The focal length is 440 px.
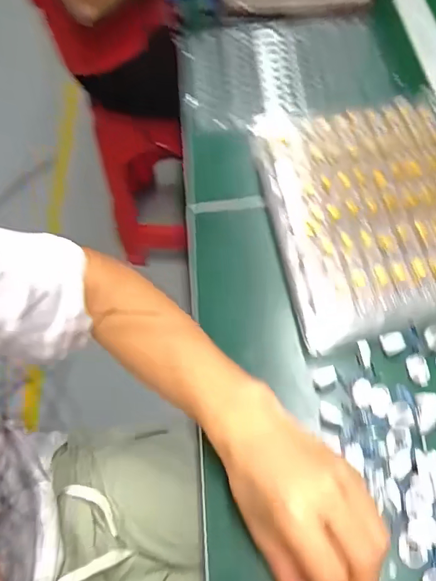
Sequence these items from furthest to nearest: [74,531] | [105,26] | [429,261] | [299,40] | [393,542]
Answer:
1. [105,26]
2. [299,40]
3. [74,531]
4. [429,261]
5. [393,542]

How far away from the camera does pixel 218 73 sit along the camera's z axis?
746 millimetres

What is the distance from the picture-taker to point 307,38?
2.196 ft

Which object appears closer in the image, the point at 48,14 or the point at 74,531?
the point at 74,531

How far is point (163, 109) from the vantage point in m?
1.027

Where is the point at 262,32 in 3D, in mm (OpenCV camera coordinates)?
(68, -329, 673)

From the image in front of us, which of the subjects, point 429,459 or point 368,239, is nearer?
point 429,459

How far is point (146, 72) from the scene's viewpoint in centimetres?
96.5

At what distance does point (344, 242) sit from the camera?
399mm

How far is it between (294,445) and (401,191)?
291mm

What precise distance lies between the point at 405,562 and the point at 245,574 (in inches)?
4.46

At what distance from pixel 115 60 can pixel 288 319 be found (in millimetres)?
665

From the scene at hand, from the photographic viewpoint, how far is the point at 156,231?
139.1cm

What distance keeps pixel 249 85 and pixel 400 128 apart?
12.70 inches

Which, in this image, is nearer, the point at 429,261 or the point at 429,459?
the point at 429,459

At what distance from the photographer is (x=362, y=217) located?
409 mm

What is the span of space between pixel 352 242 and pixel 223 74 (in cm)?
44.8

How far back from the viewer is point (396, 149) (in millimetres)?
460

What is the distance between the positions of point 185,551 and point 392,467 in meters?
0.266

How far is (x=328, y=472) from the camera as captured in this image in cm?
23.2

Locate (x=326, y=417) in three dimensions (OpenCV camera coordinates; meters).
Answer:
(0.085, 0.101, 0.322)

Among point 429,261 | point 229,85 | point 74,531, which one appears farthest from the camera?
point 229,85

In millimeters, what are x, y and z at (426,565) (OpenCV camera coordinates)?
(142, 188, 252)
